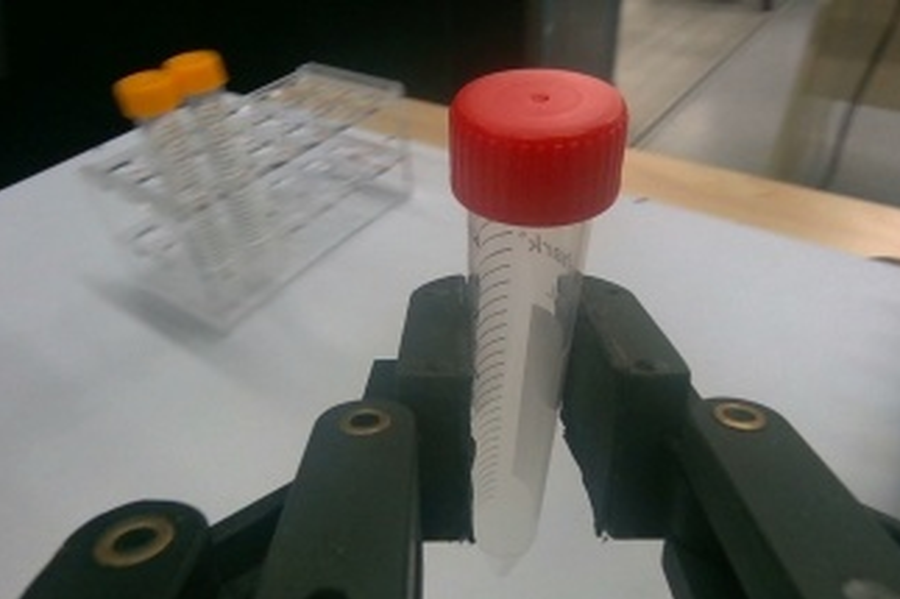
Flicking between left and right images of a stereo camera here, which would appear to jump less: the red cap at pixel [536, 118] or the orange cap at pixel [143, 90]?
a: the red cap b: the orange cap
=> b: the orange cap
What sign is the orange cap at pixel [143, 90]'s horizontal offset from centre if rightward counts as positive, negative or positive?
a: negative b: positive
=> a: negative
To crop away whatever lies beyond the red cap at pixel [536, 118], on the side opposite the orange cap at pixel [143, 90], which edge of the image would you trim, left or right?
a: right b: left
=> a: right
